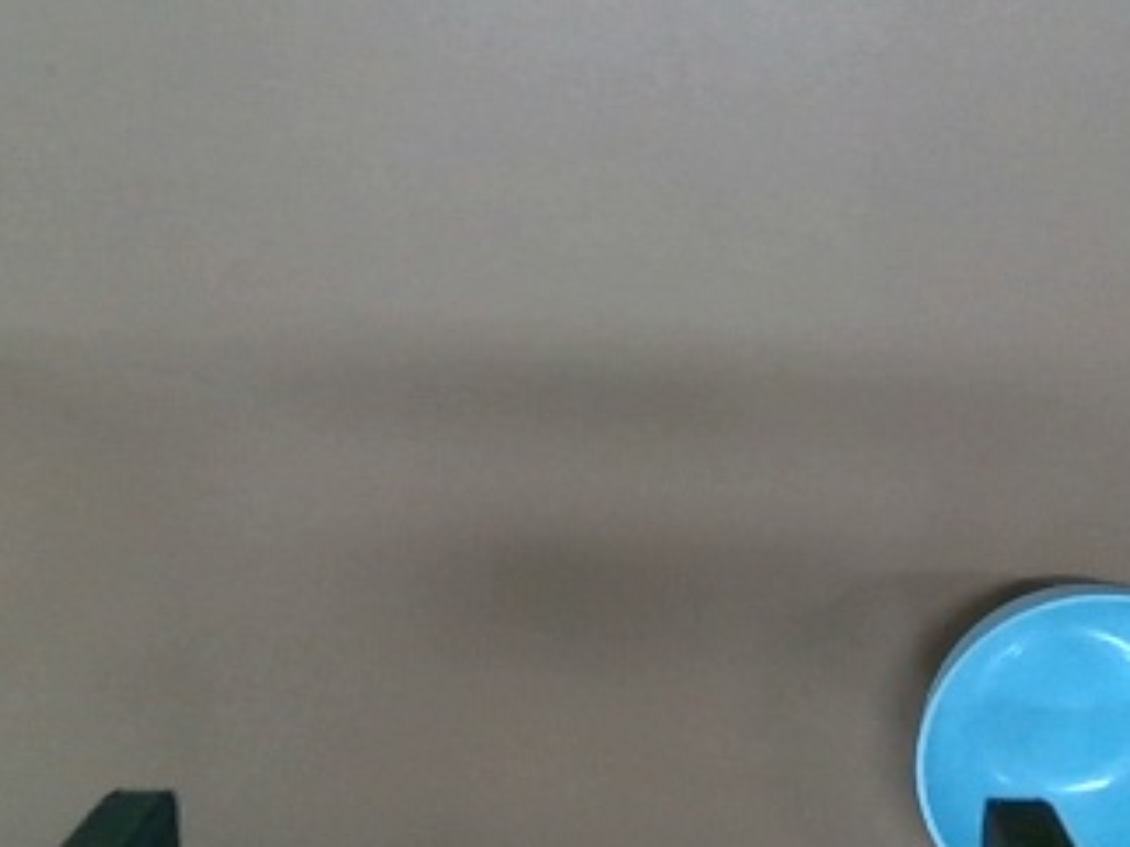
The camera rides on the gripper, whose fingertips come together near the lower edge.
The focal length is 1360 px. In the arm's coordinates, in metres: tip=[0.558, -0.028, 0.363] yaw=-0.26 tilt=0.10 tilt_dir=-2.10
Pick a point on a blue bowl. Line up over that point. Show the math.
Blue bowl: at (1107, 705)
Spot straight below the gripper: (670, 298)
Gap right in the picture ≈ 0.174 m
Gap up in the picture ≈ -0.167 m
Picture right, in the arm's axes = (cos(yaw), sin(yaw)) = (cos(-0.26), sin(-0.26)) = (0.966, -0.257)
Picture up, in the arm's axes = (-sin(yaw), cos(yaw)) = (0.257, 0.966)
Move = gap right × picture right + gap up × picture up = 0.174 × (0.966, -0.257) + (-0.167) × (0.257, 0.966) = (0.125, -0.206) m
New position = tip + move = (0.558, -0.028) + (0.125, -0.206) = (0.683, -0.234) m
Distance to move = √(0.125² + (-0.206)²) = 0.241 m
Lined up before moving (within 0.02 m)? 0.241 ≥ 0.02, so no
